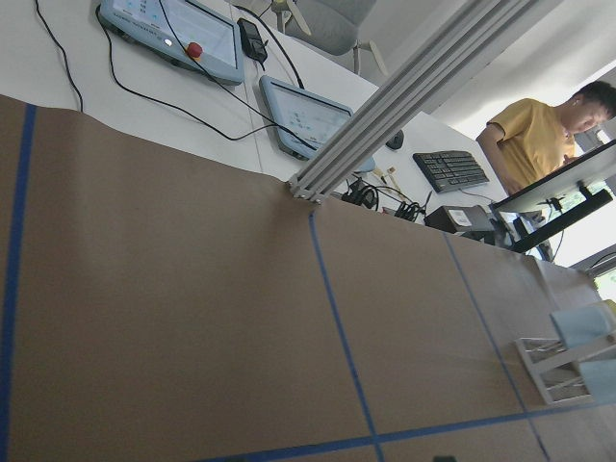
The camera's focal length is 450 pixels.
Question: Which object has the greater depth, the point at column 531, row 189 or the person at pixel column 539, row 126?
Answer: The person at pixel column 539, row 126 is more distant.

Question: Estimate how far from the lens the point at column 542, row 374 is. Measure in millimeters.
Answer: 908mm from the camera.

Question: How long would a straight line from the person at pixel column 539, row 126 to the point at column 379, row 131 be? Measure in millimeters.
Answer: Estimated: 1901mm.

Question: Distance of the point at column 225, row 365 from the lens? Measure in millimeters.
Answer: That's 495mm.

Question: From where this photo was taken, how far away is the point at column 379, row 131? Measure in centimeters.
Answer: 63.3cm or so.

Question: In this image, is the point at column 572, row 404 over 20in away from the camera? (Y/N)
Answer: Y.

